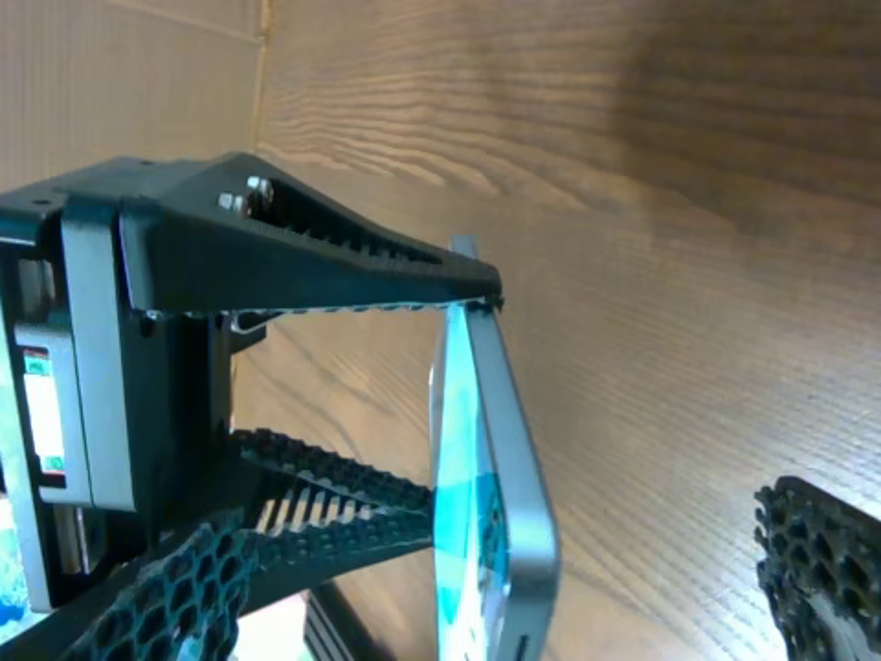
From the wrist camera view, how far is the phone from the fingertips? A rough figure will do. 1 cm.
